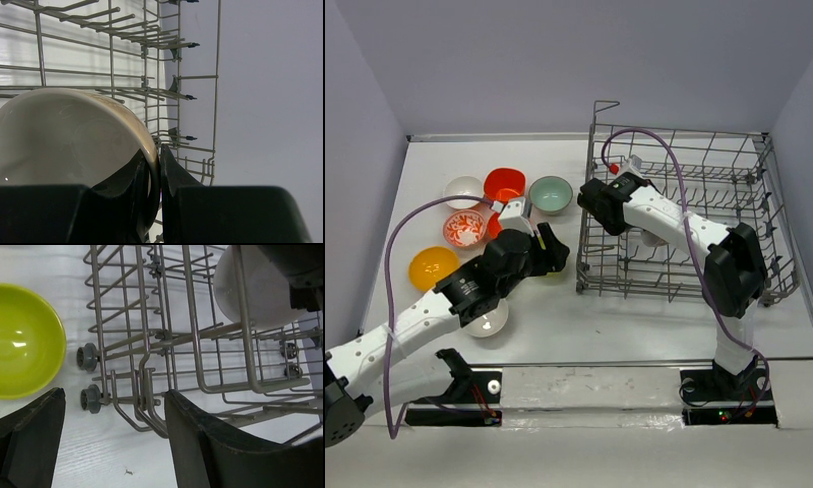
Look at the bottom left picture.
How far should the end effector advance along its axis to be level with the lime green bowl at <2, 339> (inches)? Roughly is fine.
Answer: About 5 inches.
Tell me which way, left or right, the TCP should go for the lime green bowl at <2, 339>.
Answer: Left.
